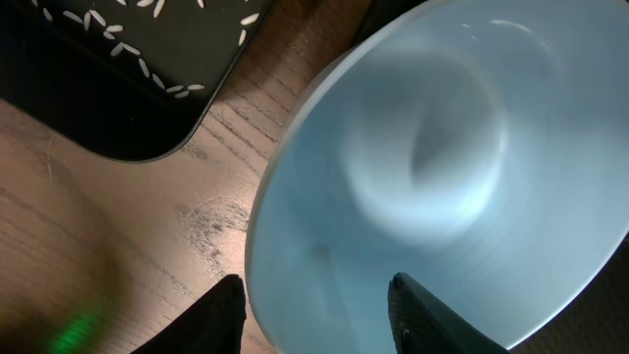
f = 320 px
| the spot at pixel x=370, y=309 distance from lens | 11.8 cm |
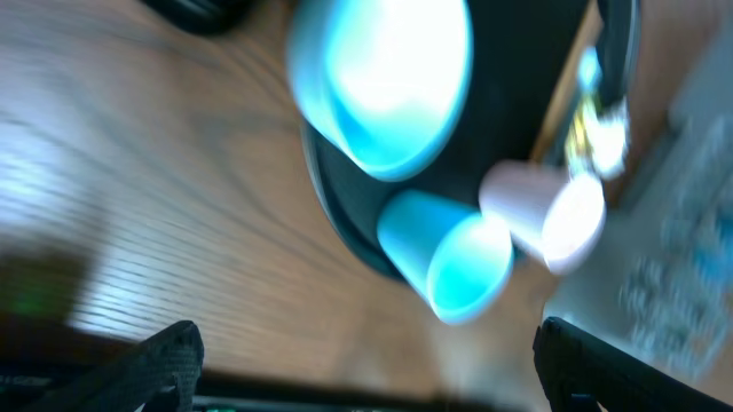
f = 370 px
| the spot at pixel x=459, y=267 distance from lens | 28.9 cm |
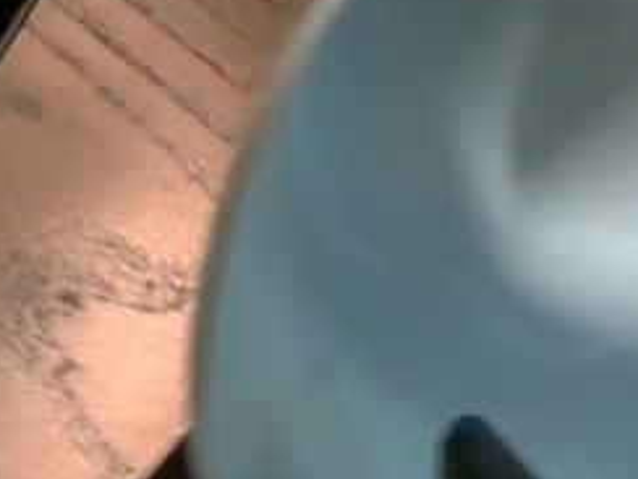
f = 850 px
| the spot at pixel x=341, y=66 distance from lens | 11.0 cm |
